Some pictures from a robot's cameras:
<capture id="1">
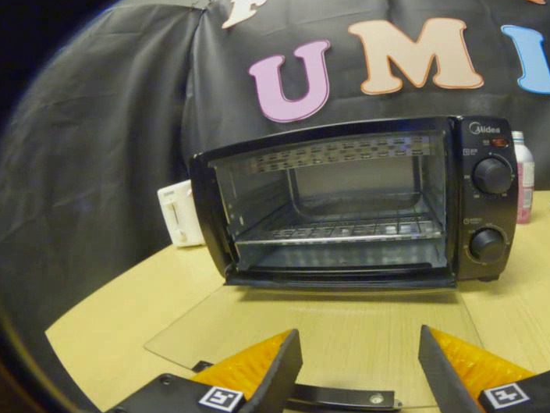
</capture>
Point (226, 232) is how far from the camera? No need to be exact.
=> 31cm.
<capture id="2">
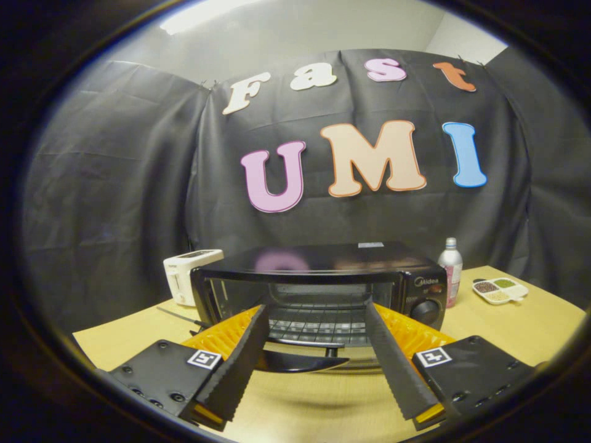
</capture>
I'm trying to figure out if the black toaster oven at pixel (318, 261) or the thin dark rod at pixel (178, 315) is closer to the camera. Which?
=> The black toaster oven.
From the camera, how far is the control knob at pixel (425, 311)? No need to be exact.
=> 16cm.
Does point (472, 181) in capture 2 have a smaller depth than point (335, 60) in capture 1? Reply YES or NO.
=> YES.
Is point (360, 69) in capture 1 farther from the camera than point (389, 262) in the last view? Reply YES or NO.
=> YES.
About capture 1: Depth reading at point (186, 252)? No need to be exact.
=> 60cm.
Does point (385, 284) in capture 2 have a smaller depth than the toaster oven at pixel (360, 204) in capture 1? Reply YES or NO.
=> YES.
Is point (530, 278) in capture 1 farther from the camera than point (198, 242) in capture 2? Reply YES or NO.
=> NO.
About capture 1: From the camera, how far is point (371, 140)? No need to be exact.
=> 23cm.
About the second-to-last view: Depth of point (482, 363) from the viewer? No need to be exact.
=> 6cm.
